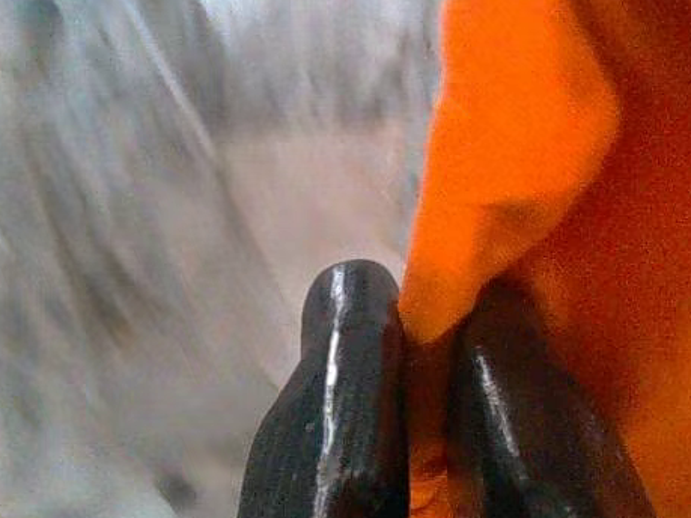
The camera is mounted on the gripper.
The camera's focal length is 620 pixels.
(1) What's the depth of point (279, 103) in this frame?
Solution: About 101.7 cm.
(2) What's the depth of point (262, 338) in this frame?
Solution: About 87.7 cm.
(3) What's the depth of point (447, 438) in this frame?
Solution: About 7.6 cm.
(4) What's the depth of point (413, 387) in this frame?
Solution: About 7.6 cm.
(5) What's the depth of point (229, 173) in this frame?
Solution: About 99.2 cm.
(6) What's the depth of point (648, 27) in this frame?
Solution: About 6.9 cm.
